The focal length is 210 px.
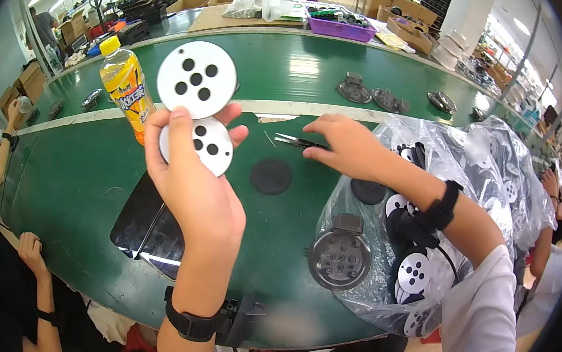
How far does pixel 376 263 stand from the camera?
0.863 ft

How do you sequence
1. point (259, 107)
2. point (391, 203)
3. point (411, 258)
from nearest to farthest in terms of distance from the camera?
point (411, 258)
point (391, 203)
point (259, 107)

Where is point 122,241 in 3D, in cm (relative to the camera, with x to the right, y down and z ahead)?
(-23.9, 10.4, 23.7)

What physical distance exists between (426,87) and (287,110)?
3.133 ft

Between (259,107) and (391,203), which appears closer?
(391,203)

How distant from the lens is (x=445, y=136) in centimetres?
31.7

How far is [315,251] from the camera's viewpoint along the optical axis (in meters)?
0.266

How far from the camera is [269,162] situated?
0.333m

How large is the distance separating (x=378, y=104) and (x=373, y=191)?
0.840 ft

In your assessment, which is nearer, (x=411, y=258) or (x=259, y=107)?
(x=411, y=258)

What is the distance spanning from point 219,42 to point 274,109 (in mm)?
764

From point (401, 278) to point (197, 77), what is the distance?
1.131ft

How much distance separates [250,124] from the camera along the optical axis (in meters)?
0.370

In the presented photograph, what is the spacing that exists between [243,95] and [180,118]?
1472mm

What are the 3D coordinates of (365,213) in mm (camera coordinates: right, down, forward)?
(132, 59, 301)

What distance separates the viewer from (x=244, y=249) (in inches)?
10.58

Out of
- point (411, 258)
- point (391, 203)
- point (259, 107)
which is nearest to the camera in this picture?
point (411, 258)

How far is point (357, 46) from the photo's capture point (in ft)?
2.179

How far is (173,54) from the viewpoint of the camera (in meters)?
0.123

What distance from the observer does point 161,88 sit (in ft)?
0.425

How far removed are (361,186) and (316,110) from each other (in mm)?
180

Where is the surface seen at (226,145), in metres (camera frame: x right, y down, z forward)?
(-0.047, -0.026, 0.173)
